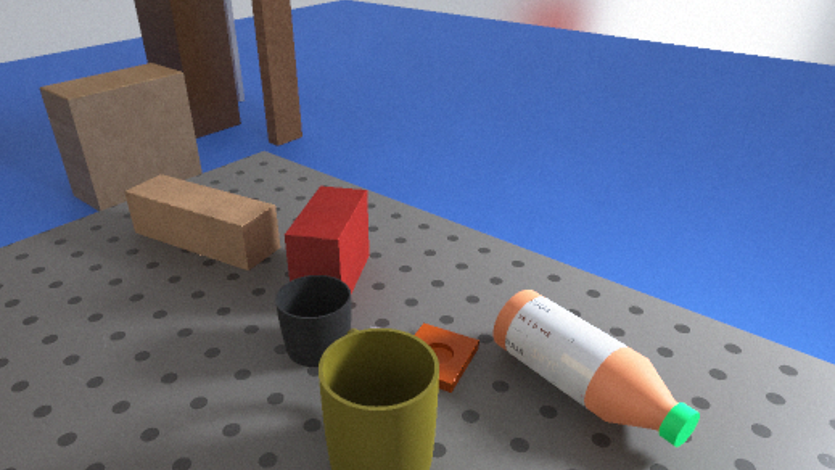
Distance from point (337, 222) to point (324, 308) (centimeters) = 8.5
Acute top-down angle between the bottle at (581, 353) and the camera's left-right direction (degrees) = 51
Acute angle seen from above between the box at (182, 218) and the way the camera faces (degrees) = 64
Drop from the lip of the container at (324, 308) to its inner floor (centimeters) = 5.1
